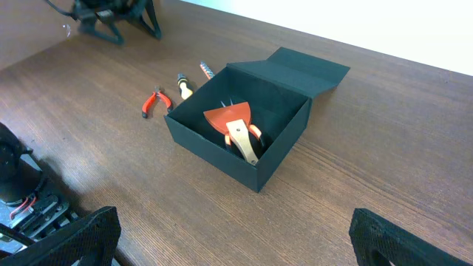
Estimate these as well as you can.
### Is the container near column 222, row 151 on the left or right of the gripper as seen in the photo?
left

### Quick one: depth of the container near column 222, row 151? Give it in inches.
approximately 15.0 inches

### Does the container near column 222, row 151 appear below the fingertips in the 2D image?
no

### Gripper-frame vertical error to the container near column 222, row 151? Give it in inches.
down 4.5 inches

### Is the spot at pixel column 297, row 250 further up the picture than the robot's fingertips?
no

